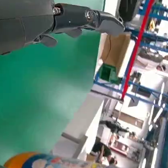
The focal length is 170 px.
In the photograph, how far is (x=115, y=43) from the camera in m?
1.112

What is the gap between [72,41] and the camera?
676mm

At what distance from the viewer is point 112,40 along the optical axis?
111.4cm

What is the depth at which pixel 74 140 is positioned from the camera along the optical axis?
165.9 cm

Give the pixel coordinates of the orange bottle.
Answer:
[39,165]
